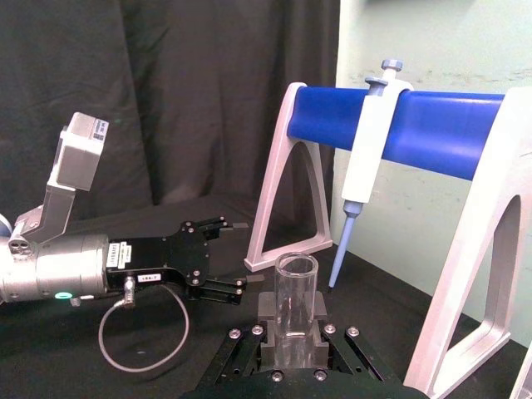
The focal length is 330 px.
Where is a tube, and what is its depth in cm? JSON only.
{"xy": [296, 268], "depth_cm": 14.5}
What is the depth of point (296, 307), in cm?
14.0
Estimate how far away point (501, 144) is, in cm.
23.9
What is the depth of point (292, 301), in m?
0.139
